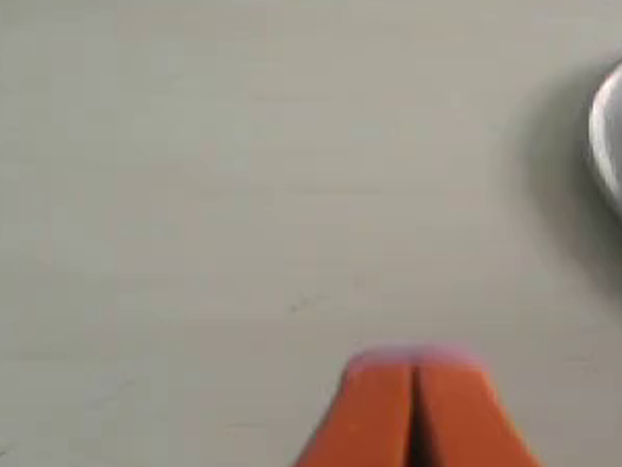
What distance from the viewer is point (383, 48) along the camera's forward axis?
527mm

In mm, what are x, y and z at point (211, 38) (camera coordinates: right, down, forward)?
(-52, -102, 533)

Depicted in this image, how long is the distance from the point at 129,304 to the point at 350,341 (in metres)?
0.081

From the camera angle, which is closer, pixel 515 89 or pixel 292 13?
pixel 515 89

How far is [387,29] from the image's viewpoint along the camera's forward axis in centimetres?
54.4

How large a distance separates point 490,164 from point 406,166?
3.8 centimetres

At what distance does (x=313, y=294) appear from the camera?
0.381 meters

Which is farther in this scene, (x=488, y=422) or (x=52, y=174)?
(x=52, y=174)

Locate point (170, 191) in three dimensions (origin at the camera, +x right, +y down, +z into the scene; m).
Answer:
(-0.058, -0.018, 0.430)

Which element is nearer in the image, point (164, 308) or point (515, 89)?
point (164, 308)

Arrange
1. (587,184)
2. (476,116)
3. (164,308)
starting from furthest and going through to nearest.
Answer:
(476,116) > (587,184) > (164,308)

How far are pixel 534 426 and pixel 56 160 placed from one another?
0.765 feet

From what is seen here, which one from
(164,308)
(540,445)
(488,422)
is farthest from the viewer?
(164,308)

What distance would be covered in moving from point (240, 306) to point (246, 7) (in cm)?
23.9

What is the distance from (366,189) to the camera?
43.2 centimetres

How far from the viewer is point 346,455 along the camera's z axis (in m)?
0.093

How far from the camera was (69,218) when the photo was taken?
1.363ft

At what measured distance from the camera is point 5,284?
386 millimetres

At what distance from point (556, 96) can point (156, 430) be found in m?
0.267

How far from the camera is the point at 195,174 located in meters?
0.440

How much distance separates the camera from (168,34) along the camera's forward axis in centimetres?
53.4

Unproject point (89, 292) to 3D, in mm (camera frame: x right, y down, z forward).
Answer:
(-79, 21, 383)

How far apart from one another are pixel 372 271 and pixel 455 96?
0.454 ft
